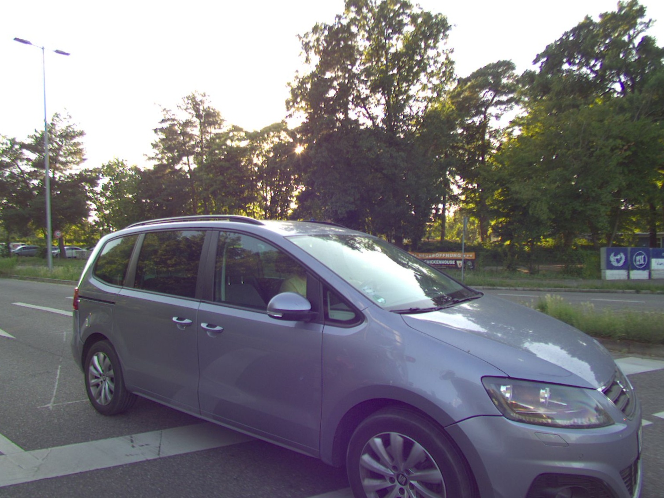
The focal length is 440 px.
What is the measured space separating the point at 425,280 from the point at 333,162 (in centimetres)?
2287

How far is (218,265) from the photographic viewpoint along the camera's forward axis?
3.72 m

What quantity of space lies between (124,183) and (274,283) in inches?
2648

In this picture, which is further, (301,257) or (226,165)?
(226,165)

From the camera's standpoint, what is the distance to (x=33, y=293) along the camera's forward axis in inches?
522

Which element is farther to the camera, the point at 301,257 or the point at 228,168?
the point at 228,168

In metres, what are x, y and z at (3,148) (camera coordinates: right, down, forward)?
(-33.16, -9.83, 41.90)

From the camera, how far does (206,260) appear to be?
3554mm

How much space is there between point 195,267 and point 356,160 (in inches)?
882

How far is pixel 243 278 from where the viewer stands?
4153mm

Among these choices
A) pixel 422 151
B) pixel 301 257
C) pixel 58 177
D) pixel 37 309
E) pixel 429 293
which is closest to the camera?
pixel 301 257

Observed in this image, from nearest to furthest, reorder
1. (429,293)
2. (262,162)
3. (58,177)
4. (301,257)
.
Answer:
(301,257)
(429,293)
(58,177)
(262,162)

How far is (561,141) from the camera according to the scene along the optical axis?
2784cm

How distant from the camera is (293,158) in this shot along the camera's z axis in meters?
26.3

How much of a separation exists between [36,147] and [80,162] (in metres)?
4.54

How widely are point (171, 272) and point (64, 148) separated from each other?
5040 centimetres

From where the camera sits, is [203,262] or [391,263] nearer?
[203,262]

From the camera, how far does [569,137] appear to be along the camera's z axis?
947 inches

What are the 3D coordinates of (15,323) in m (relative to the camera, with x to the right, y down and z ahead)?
(-6.22, 1.44, 8.21)

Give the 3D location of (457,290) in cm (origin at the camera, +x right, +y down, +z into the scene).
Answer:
(98, 31, 355)

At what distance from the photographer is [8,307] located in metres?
10.4

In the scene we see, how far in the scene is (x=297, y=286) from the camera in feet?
13.9

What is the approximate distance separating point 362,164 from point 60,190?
3369 cm
